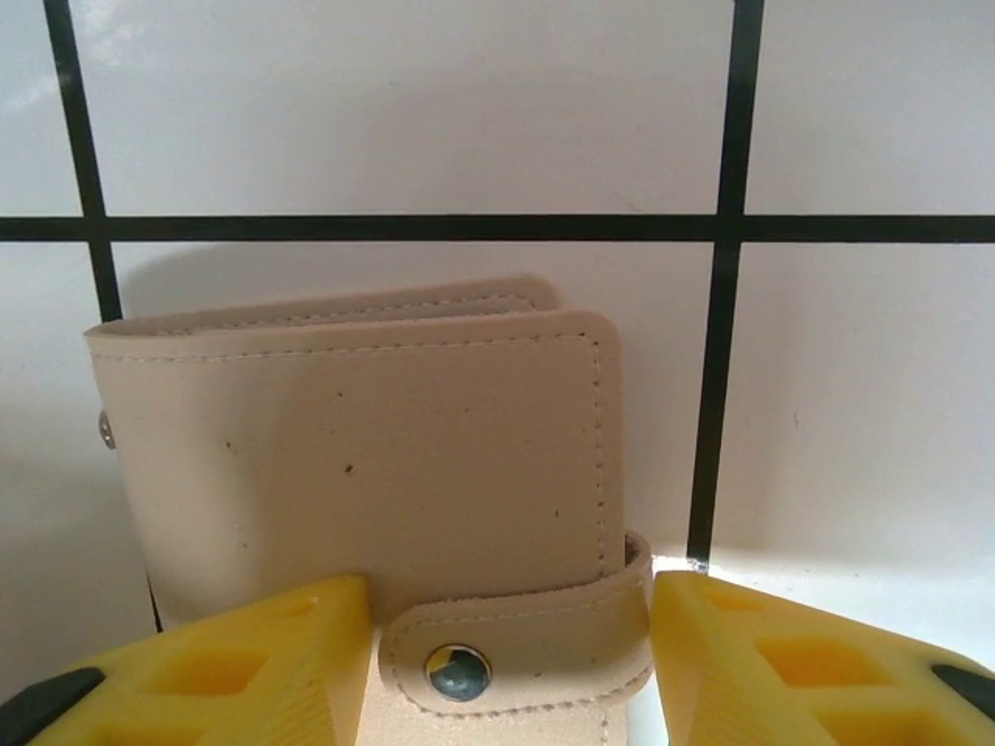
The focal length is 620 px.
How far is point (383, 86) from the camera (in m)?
0.089
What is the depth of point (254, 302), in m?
0.100
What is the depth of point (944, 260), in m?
0.089
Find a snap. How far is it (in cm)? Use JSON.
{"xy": [454, 670], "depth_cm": 8.7}
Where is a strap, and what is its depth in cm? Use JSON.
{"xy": [521, 622], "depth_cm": 8.5}
